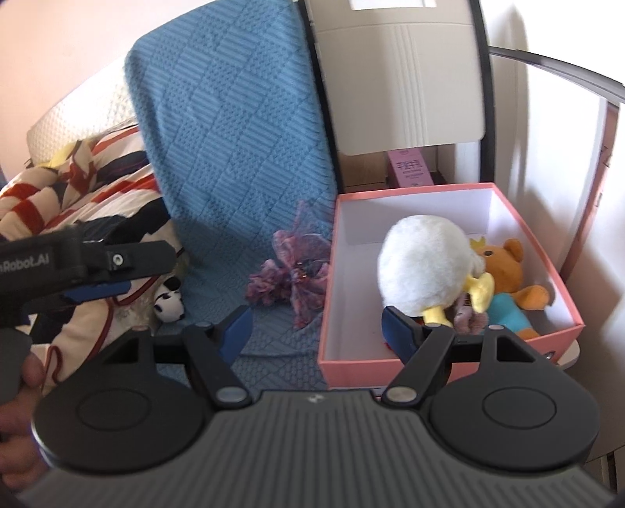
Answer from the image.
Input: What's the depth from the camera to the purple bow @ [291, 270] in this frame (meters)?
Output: 0.461
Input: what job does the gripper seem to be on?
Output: It looks like soft toys are being put into or taken out of an open box.
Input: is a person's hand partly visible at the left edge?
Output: Yes, some fingers show at the lower left.
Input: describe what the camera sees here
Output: A dark gripper with blue-tipped fingers faces a chair draped with a blue textured cloth, next to an open box of plush toys, with striped bedding and part of a hand at the left.
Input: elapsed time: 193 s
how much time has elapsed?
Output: 193 s
